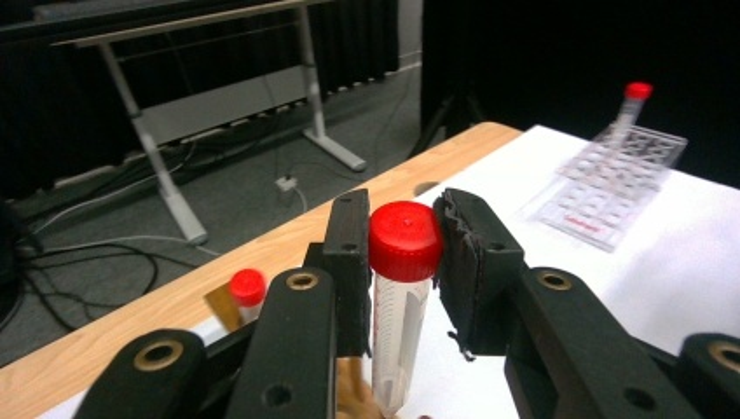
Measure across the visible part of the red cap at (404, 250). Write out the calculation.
Actual span ≈ 1.9 cm
Edge pixels: (404, 201), (404, 281)
Apparent span = 281 - 201 = 80 px
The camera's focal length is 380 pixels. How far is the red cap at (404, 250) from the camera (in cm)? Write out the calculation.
Depth = focal length * actual span / apparent span = 380 * 1.9 / 80 = 9.0 cm
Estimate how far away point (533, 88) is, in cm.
126.3
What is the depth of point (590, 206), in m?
0.42
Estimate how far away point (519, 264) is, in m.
0.07
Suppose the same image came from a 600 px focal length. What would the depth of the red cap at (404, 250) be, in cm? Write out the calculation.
Depth = focal length * actual span / apparent span = 600 * 1.9 / 80 = 14.2 cm
